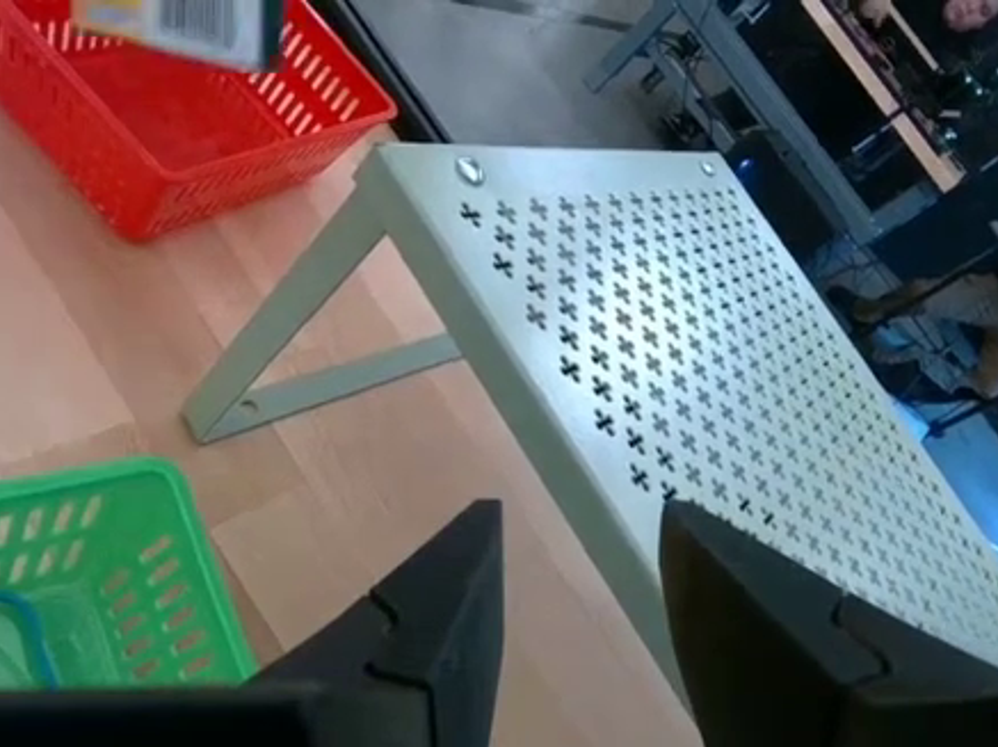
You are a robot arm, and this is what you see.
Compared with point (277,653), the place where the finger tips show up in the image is higher.
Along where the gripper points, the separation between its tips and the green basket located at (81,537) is 0.090 metres.
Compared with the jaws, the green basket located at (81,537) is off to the left.
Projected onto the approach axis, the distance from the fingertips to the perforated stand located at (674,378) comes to 0.119 metres.
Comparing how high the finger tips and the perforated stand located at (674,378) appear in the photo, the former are lower.
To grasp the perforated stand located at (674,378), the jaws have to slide right.
